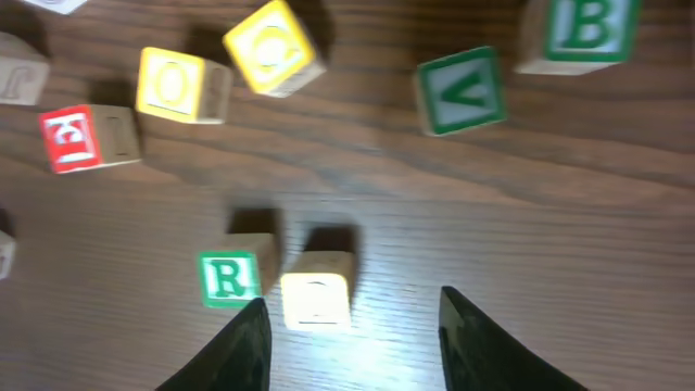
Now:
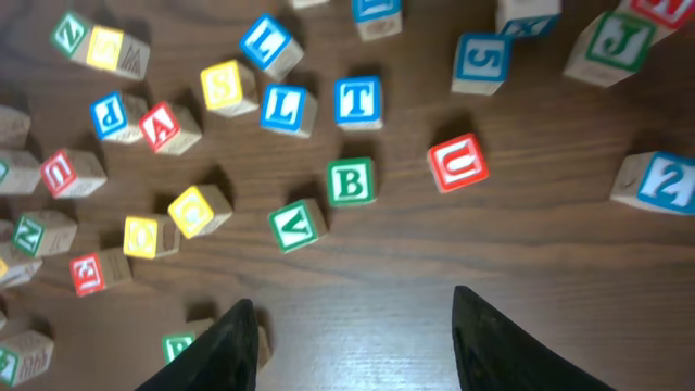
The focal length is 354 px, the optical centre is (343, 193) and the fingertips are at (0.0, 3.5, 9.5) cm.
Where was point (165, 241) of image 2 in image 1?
[211, 98]
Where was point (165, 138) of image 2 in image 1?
out of view
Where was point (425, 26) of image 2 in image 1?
out of view
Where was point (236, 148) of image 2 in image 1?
out of view
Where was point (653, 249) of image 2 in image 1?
out of view
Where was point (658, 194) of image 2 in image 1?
out of view
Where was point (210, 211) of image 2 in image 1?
[306, 50]
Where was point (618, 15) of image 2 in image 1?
out of view
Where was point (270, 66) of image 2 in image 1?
out of view
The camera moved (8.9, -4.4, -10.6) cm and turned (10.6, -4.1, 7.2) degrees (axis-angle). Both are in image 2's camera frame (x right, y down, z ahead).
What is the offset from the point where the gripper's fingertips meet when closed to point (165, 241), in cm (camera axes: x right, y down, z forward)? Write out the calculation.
In image 1: (211, 98)
Lens distortion: small
Without the rotation = (211, 98) rotated by (-10.6, 4.1, -7.2) degrees = (236, 182)
Parallax in x = 236 - 165 = 71 px
Pixels from centre = 236 - 343 = -107 px
Depth = (focal length * move right - pixels from centre * move ahead) / parallax = (354 * 8.9 - (-107) * (-10.6)) / 71 = (3150.6 - 1134.2) / 71 = 2016.4 / 71 = 28.4 cm
Right of the camera ~ -14.4 cm
Down from the camera ~ 3.9 cm
Offset = (right, down, depth) - fingertips = (-14.4, 3.9, 28.4) - (0.0, 3.5, 9.5) = (-14.4, 0.4, 18.9) cm
Between the fingers? no
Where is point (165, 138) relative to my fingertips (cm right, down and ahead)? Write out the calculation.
In image 1: out of view, so can't triangulate
Estimated depth ~ 26.9 cm
Right of the camera ~ -13.7 cm
Down from the camera ~ -4.2 cm
Offset = (right, down, depth) - fingertips = (-13.7, -4.2, 26.9) - (0.0, 3.5, 9.5) = (-13.7, -7.7, 17.4) cm
Between the fingers? no
